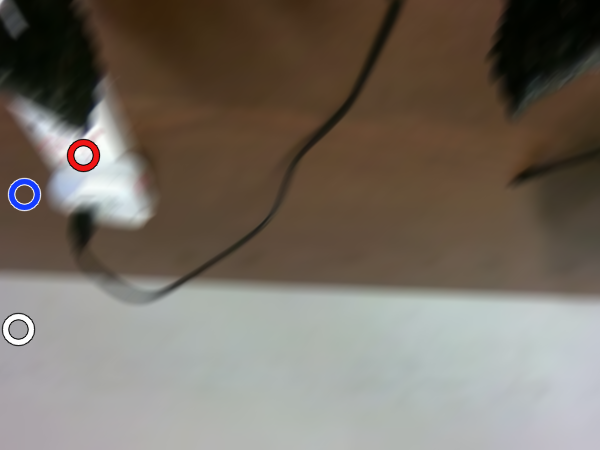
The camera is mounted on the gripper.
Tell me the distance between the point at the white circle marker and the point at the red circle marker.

Around 37.3 centimeters

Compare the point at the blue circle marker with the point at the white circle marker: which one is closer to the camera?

The point at the blue circle marker

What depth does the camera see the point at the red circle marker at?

Around 32.4 centimeters

